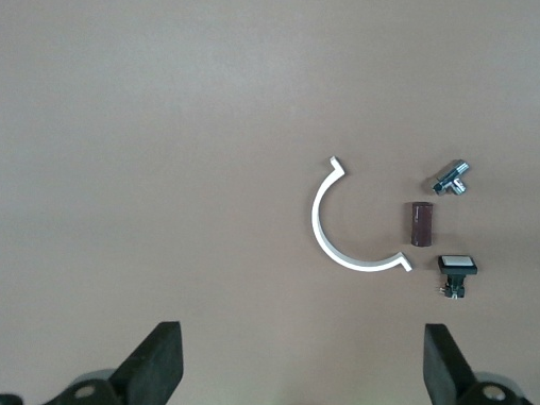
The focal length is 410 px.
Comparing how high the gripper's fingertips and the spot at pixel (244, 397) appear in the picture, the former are higher.
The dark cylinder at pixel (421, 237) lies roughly 448 millimetres from the fingertips.
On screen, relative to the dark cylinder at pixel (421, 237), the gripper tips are lower.
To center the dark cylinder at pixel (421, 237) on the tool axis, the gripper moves 142 millimetres right and 41 millimetres down.
